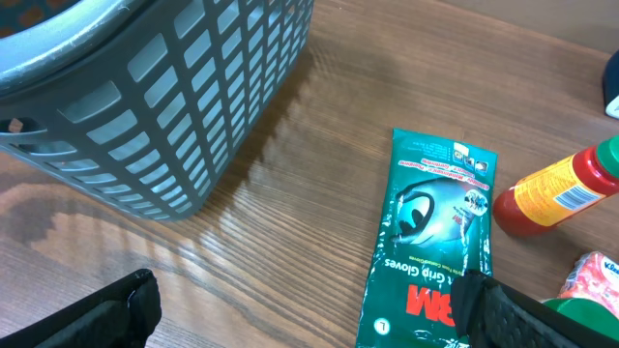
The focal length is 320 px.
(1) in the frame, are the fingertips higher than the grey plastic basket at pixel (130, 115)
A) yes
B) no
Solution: B
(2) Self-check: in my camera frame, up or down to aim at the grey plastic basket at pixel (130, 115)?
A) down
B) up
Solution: B
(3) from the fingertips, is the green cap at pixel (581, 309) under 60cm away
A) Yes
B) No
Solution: A
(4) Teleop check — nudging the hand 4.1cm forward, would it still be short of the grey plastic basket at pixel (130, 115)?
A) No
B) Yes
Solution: B
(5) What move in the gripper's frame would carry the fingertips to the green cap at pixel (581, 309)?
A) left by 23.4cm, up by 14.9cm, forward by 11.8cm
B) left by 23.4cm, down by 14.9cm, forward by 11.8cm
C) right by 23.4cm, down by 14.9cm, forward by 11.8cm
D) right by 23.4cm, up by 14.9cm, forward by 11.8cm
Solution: C
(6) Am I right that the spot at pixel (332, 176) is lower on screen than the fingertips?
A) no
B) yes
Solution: A
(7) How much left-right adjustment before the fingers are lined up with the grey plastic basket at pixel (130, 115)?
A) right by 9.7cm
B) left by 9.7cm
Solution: B
